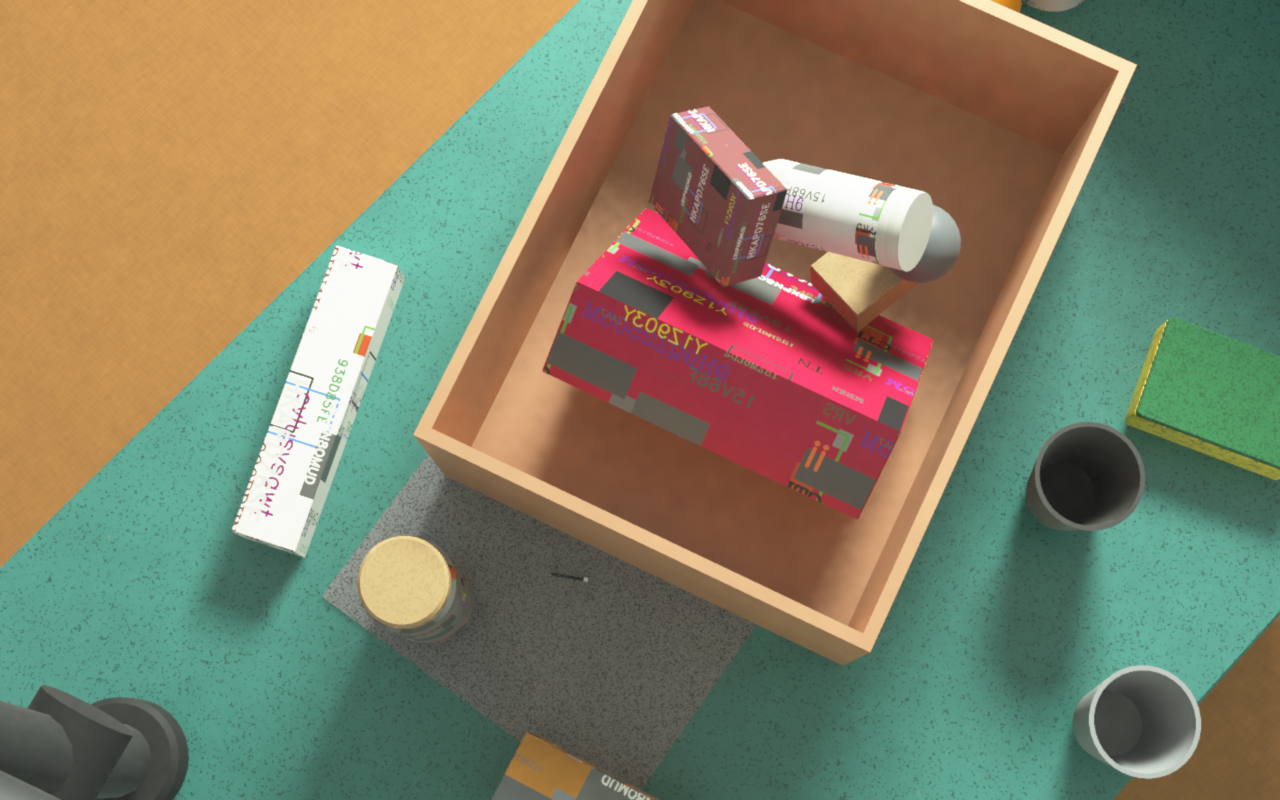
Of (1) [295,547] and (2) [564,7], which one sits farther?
(2) [564,7]

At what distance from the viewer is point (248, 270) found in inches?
84.51

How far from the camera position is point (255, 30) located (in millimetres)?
2199

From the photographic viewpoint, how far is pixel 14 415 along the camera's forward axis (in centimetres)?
211.9

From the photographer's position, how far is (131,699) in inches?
49.41

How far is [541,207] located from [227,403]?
299 millimetres

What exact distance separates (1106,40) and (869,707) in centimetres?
50.4

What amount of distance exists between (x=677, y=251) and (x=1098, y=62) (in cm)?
29.1

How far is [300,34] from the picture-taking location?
2.197 metres

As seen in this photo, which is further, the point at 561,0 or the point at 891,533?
the point at 561,0

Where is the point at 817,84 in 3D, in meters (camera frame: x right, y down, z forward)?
(0.126, -0.224, 1.356)

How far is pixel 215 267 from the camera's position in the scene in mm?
2148

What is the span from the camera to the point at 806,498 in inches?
51.27

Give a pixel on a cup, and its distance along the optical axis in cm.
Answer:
[1139, 722], 127.3 cm

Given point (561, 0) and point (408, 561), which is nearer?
point (408, 561)

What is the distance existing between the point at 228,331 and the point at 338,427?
897mm

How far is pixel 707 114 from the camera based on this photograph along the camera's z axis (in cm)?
116.8

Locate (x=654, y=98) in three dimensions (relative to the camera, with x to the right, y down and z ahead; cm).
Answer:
(1.0, -21.4, 135.6)
